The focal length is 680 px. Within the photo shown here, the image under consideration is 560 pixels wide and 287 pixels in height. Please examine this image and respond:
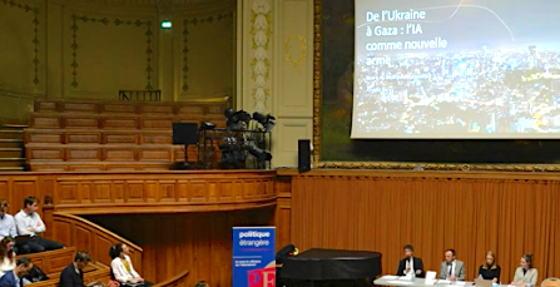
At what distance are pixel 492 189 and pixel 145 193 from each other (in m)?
6.24

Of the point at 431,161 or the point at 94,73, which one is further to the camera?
the point at 94,73

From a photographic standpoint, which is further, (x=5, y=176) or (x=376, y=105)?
(x=376, y=105)

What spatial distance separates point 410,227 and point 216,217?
393cm

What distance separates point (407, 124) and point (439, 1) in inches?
98.6

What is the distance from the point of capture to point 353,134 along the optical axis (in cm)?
1385

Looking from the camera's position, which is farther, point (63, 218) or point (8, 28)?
point (8, 28)

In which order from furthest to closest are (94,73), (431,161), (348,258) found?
(94,73)
(431,161)
(348,258)

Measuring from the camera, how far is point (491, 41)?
12665mm

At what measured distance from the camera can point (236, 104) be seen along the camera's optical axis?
14.6m

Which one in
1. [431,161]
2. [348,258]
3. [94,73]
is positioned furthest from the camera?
[94,73]

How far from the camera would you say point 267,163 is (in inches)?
550

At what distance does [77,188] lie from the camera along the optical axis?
12019 millimetres

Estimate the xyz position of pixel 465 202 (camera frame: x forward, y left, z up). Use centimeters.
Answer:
(1202, -339, -107)

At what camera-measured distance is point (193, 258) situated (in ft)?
44.6

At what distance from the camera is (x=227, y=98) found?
54.0 feet

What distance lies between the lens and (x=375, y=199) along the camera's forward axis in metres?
12.9

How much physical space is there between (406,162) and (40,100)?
301 inches

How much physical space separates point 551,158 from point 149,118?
830 centimetres

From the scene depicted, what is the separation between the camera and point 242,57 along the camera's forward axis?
1457 centimetres

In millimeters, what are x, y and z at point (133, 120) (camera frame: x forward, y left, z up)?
(14536, 3003, 467)

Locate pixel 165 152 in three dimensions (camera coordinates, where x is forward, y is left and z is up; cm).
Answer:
(1366, 220, -18)

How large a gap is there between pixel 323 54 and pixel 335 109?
1.19m
